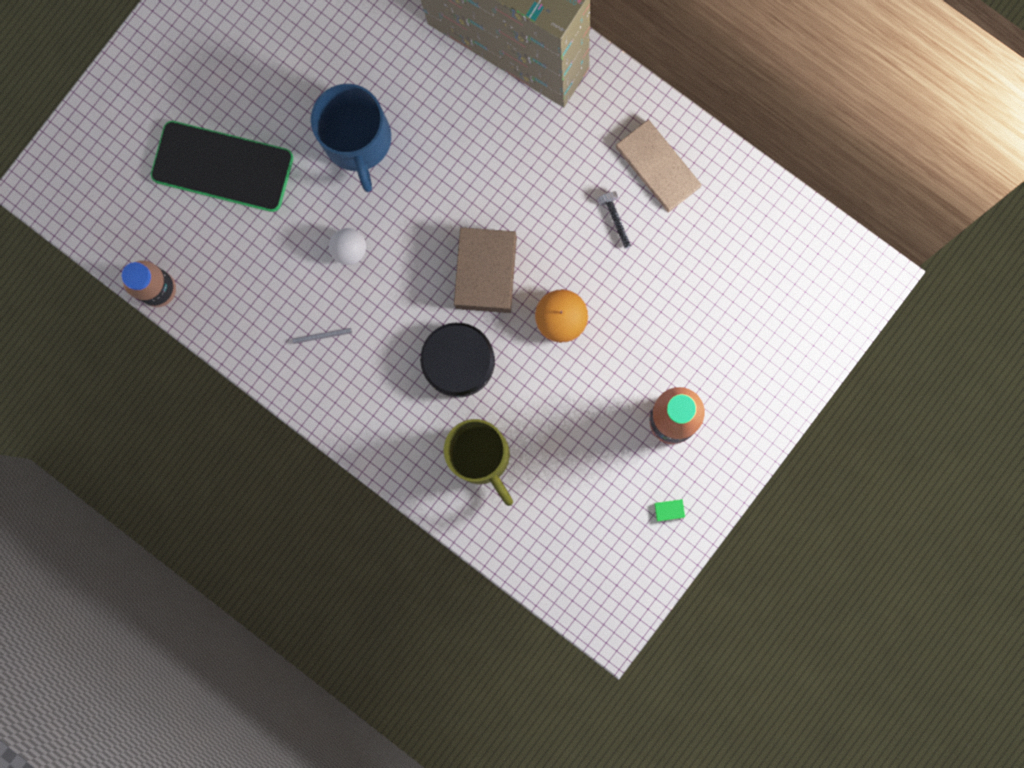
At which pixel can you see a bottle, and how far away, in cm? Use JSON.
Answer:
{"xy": [148, 283], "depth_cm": 199.1}

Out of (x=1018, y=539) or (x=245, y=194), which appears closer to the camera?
(x=245, y=194)

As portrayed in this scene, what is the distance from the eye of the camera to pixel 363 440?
206.2 centimetres

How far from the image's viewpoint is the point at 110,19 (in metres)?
3.030

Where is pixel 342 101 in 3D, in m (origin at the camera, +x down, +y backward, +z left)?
(-0.330, -2.068, 0.198)

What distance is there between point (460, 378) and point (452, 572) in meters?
0.951

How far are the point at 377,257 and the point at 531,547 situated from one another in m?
0.384

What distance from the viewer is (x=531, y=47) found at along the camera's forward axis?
6.248 ft

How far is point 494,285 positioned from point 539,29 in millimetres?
333

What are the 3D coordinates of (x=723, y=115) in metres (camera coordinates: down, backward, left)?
(-0.360, -2.379, -0.284)

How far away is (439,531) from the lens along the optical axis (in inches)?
80.66

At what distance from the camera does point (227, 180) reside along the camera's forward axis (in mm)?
2087

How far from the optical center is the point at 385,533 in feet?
9.625

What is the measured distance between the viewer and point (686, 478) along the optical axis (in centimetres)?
204.3

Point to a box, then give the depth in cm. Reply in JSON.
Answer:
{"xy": [658, 166], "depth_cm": 205.5}

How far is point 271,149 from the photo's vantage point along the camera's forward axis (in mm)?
2088

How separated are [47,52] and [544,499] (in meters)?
1.465
